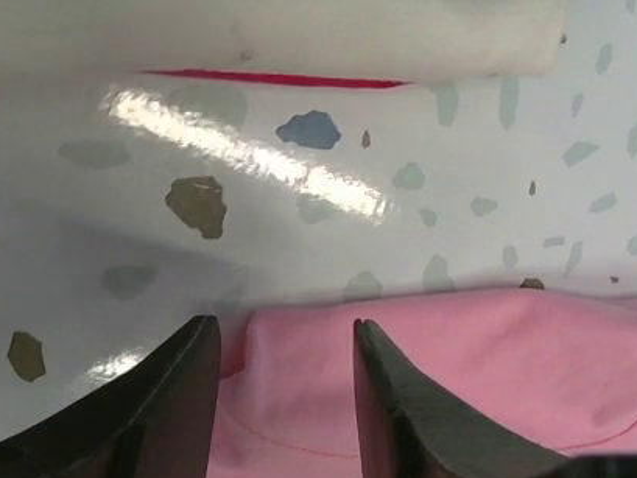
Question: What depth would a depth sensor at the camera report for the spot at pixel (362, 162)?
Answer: 18.5 cm

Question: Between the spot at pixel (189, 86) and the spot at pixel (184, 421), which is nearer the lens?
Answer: the spot at pixel (184, 421)

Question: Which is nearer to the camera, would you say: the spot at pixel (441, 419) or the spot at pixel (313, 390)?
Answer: the spot at pixel (441, 419)

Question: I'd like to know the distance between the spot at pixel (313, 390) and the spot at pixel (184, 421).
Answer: 7.8 cm

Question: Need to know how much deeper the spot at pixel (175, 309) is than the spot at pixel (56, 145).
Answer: 2.2 cm

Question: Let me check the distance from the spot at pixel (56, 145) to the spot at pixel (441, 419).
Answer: 11.2 cm

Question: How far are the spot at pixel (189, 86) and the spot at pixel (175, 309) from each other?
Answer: 6.1 cm

